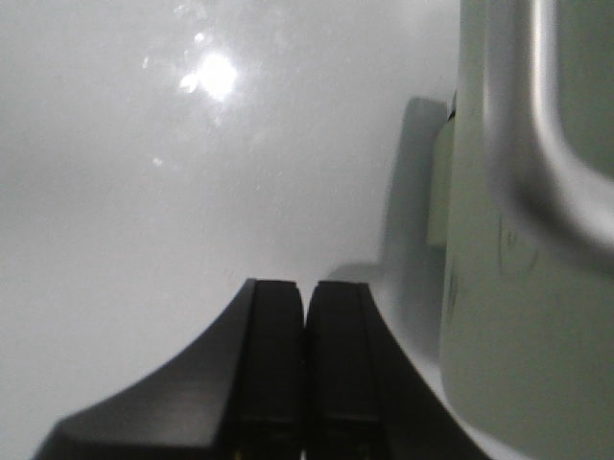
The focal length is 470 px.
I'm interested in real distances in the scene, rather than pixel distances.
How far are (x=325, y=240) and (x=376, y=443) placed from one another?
9.94 inches

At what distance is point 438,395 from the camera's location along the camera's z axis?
1.038ft

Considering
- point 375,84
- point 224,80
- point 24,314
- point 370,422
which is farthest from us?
point 375,84

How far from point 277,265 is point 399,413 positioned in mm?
242

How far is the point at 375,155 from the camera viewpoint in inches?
13.59

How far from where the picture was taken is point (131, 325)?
0.929 feet

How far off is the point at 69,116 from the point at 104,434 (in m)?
0.284

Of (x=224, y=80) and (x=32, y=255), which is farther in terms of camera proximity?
(x=224, y=80)

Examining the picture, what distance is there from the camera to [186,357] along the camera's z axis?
0.081 m

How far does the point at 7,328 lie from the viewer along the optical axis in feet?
0.879

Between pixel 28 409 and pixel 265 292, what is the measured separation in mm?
231

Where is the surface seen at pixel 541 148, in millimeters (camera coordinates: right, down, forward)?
(53, -14, 108)

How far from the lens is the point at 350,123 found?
0.346 meters

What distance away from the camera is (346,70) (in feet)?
1.165

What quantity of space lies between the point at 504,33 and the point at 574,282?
0.097 m

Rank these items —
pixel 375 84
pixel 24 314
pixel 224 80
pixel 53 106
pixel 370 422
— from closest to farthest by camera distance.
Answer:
pixel 370 422, pixel 24 314, pixel 53 106, pixel 224 80, pixel 375 84

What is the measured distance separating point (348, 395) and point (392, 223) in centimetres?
26.8

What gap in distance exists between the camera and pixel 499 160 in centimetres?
11.5

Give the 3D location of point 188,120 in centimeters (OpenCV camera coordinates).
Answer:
(-8.1, -6.0, 31.9)

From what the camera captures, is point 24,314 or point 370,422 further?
point 24,314

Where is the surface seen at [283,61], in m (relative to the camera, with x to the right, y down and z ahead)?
(-0.018, -0.108, 0.345)

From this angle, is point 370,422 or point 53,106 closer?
point 370,422

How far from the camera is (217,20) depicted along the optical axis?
0.340 m
